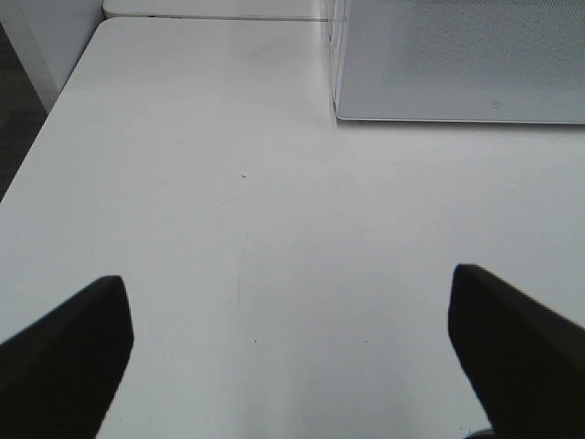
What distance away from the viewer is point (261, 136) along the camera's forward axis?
1.740ft

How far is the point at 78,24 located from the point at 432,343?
605mm

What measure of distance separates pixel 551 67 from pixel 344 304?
0.33 m

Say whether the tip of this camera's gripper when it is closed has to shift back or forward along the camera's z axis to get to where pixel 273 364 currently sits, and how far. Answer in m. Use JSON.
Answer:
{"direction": "forward", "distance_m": 0.233}

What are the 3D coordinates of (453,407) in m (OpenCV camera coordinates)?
(0.120, 0.153, 0.335)

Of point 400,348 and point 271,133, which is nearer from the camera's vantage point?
point 400,348

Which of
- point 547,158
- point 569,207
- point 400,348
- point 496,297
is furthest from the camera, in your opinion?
point 547,158

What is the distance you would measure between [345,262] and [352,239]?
29 mm

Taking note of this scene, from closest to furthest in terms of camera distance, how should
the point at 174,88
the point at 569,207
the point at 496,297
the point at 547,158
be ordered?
1. the point at 496,297
2. the point at 569,207
3. the point at 547,158
4. the point at 174,88

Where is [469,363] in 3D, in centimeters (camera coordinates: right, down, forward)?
(4.4, 4.1, 11.3)

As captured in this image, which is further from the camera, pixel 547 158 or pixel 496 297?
pixel 547 158

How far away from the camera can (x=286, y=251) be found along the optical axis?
424 mm

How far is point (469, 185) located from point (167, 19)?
1.685ft

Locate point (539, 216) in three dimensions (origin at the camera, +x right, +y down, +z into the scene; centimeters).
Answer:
(24.7, 1.7, 45.2)

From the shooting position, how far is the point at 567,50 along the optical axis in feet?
1.49

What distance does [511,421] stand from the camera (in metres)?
0.10

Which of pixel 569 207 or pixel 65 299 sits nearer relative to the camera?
pixel 65 299

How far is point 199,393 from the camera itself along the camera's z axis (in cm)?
34.0

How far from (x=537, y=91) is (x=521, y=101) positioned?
18 millimetres

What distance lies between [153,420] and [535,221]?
385 millimetres

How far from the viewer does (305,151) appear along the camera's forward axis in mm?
514

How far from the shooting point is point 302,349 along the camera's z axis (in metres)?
0.36

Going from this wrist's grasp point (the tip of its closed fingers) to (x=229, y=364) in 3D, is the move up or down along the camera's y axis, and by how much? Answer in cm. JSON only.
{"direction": "down", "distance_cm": 9.7}

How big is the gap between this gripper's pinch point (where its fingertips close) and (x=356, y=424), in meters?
0.25

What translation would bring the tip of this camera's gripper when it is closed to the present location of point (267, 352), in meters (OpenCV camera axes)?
(-0.019, 0.090, 0.240)

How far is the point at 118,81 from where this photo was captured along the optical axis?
1.967ft

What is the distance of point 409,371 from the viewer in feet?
1.15
